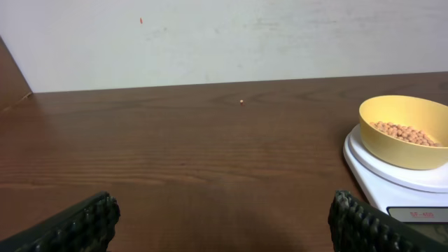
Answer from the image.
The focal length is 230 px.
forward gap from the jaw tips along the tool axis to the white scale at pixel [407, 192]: 13.0 cm
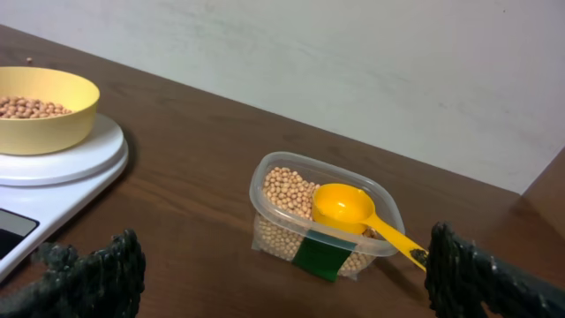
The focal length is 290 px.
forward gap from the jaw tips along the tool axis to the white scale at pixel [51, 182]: 15.7 cm
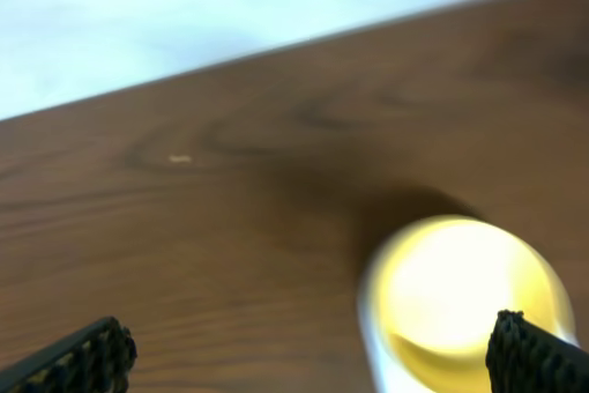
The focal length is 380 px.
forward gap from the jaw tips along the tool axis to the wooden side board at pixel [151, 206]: 26.5 cm
